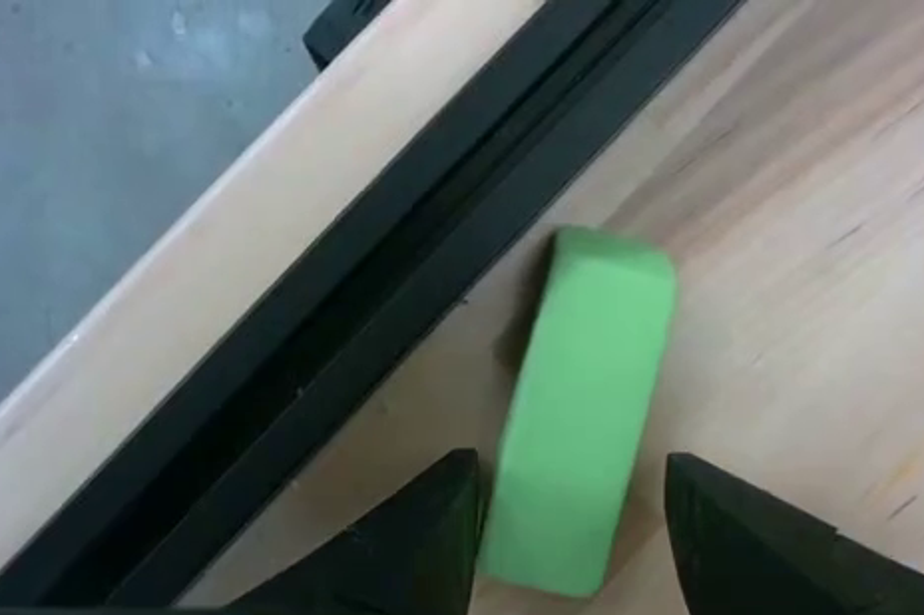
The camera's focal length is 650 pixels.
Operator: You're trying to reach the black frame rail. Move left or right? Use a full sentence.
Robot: The black frame rail is positioned to the gripper's left.
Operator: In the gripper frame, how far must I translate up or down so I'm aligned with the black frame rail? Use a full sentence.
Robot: In the wrist camera image, the vertical offset of the black frame rail from the gripper's pointing line is 28 mm up.
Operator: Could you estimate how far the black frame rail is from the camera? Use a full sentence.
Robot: Along the camera's viewing axis, the black frame rail is 99 mm out.
